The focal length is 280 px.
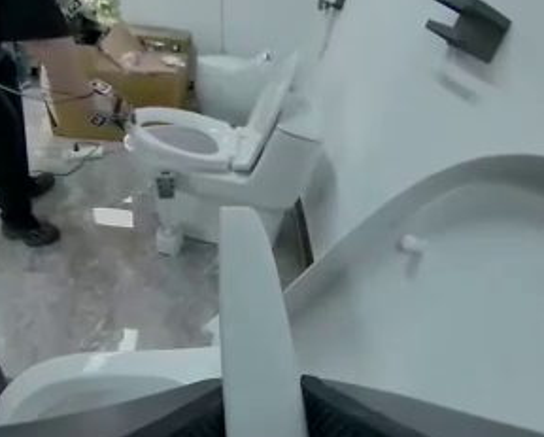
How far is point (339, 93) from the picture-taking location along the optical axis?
1.22 metres

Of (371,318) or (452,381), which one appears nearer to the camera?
(452,381)

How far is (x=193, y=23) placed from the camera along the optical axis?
216.4 cm

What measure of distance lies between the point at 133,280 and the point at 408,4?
137.7 centimetres

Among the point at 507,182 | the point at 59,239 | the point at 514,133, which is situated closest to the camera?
the point at 507,182

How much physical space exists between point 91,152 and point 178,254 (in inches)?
38.42

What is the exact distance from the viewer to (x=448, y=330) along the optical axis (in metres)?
0.23

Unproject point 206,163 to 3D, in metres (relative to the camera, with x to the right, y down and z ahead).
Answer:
(-0.234, -0.198, 1.008)

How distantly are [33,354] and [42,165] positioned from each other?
1138 mm

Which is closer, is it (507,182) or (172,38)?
(507,182)

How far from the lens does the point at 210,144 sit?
1.16 meters

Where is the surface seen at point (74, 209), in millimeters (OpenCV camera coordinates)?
(-969, -53, 1249)

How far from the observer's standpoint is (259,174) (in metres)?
1.01

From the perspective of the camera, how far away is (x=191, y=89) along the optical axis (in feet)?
6.94

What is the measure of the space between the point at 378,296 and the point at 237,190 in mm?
825

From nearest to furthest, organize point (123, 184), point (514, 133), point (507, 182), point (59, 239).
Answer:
point (507, 182), point (514, 133), point (59, 239), point (123, 184)

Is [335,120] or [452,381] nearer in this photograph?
[452,381]

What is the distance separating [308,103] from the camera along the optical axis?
3.242 feet

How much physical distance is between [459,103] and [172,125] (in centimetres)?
105.0

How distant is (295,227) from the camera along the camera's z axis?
149.8 centimetres

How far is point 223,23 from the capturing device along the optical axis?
2167mm

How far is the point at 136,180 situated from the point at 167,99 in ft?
1.88

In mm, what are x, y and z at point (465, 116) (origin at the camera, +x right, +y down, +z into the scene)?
(400, -216, 508)
